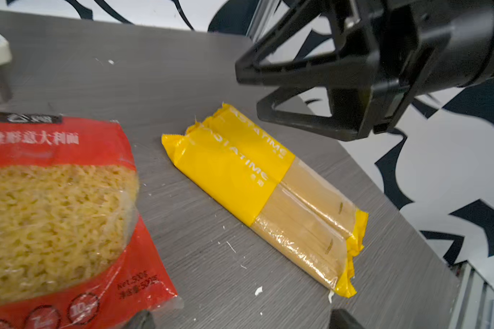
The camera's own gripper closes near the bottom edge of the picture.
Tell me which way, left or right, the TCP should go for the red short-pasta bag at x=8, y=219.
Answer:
left
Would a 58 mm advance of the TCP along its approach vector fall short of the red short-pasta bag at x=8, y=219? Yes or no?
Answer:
yes
